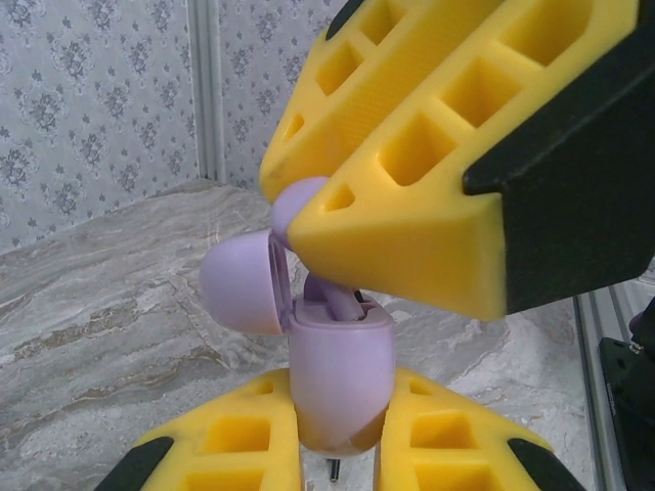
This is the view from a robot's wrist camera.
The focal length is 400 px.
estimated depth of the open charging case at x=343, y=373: 68mm
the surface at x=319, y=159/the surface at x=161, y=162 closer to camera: The surface at x=319, y=159
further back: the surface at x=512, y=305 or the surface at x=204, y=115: The surface at x=204, y=115
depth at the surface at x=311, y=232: 68mm
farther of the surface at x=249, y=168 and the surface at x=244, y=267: The surface at x=249, y=168
